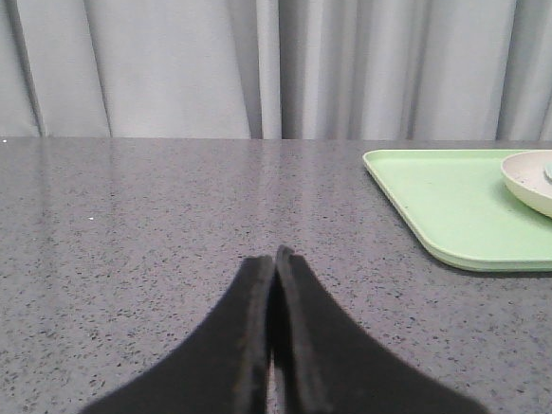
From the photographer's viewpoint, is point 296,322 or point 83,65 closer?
point 296,322

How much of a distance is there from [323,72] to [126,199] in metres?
0.319

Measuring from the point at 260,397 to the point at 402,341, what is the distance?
0.202 m

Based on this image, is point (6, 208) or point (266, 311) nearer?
point (266, 311)

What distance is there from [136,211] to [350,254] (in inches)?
7.56

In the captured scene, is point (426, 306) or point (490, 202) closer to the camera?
point (426, 306)

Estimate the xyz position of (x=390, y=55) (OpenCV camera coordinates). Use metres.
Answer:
(0.150, -0.199, 0.602)

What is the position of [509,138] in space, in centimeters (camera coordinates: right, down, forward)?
(33.2, -9.7, 66.3)

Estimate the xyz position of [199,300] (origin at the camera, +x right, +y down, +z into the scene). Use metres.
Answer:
(-0.046, 0.057, 0.286)

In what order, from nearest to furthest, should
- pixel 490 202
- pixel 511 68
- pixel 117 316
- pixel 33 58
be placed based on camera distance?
pixel 117 316, pixel 490 202, pixel 33 58, pixel 511 68

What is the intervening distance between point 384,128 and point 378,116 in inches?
0.81

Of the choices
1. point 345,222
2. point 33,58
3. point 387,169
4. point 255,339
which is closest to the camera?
point 255,339

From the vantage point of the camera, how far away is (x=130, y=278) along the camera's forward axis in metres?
0.310

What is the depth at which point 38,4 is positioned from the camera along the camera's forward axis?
558 millimetres

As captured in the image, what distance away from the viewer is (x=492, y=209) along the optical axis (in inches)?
16.69

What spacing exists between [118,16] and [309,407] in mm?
612

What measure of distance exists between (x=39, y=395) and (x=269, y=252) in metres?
0.169

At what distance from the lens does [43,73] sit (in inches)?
23.51

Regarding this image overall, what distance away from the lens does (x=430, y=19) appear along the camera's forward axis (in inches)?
23.67

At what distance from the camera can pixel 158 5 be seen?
569mm

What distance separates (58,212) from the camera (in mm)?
407

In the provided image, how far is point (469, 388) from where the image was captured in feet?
0.743

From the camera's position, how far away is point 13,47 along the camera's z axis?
592mm
